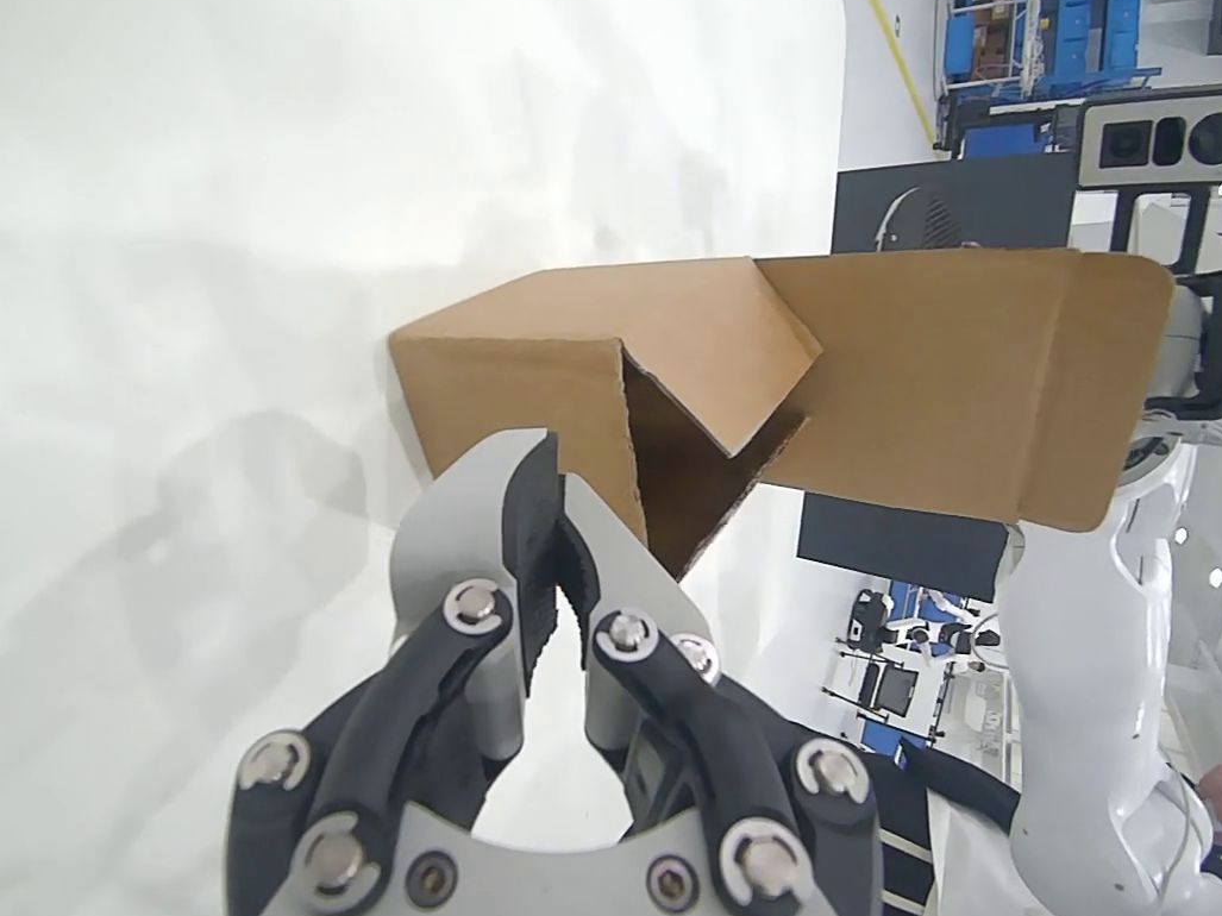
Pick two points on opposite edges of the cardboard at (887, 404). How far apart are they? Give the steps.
True size ≈ 19.6 cm
Opposite edges: (419, 435), (1144, 387)
Apparent size = sqrt((1144 - 419)^2 + (435 - 387)^2) = 727 px
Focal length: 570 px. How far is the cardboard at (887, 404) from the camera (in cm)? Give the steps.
Depth = focal length * true size / apparent size = 570 * 19.6 / 727 = 15.4 cm
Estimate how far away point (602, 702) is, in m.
0.09
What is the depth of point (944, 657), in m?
5.92
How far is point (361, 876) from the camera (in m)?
0.06
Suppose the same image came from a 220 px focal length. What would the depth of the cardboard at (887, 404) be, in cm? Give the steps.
Depth = focal length * true size / apparent size = 220 * 19.6 / 727 = 5.9 cm
